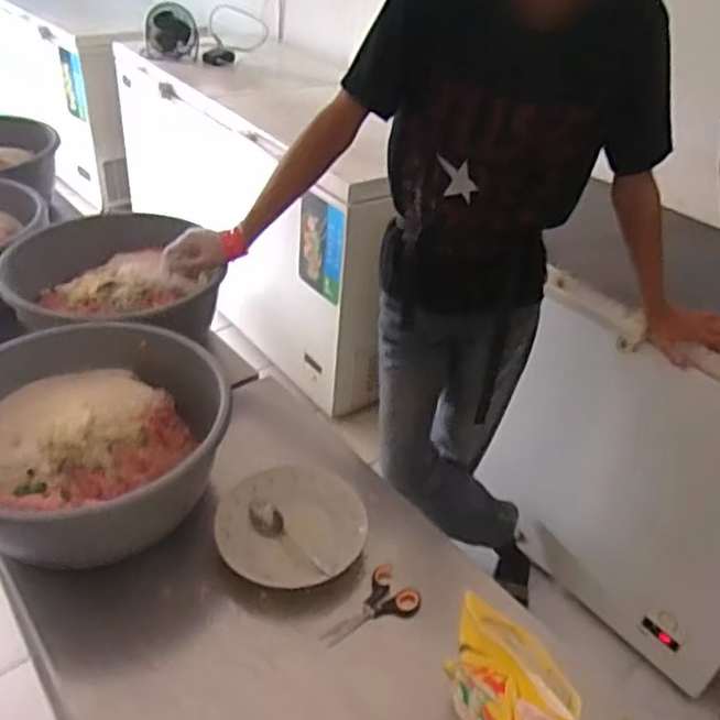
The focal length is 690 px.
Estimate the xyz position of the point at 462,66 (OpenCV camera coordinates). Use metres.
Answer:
(0.158, -0.449, 1.059)

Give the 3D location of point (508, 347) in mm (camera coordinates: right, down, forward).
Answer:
(294, -25, 1373)

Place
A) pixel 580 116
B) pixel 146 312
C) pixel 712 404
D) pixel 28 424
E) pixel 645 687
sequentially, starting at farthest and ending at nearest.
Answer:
pixel 645 687, pixel 712 404, pixel 146 312, pixel 580 116, pixel 28 424

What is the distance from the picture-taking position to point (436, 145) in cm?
113.7

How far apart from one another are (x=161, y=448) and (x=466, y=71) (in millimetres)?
724

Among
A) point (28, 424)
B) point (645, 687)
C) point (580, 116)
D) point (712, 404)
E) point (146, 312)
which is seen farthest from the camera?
point (645, 687)

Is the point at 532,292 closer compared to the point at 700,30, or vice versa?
the point at 532,292

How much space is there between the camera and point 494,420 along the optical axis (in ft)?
5.02

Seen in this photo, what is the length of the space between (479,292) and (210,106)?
1.50m

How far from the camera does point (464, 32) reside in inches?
40.50

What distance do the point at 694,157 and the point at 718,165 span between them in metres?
0.06

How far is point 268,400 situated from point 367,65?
0.66m

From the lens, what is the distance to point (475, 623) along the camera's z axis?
695mm

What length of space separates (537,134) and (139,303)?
28.32 inches

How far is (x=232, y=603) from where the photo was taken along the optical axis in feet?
2.79

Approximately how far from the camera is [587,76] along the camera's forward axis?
1.05 m

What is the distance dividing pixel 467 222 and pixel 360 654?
729mm

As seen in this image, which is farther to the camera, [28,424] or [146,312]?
[146,312]

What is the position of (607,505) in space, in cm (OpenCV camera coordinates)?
(58.8, 34.7, 164.5)

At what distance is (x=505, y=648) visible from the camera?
0.67 m

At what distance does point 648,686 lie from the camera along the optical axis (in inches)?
65.25

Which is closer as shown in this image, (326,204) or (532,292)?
(532,292)

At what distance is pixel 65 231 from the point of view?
1269 mm
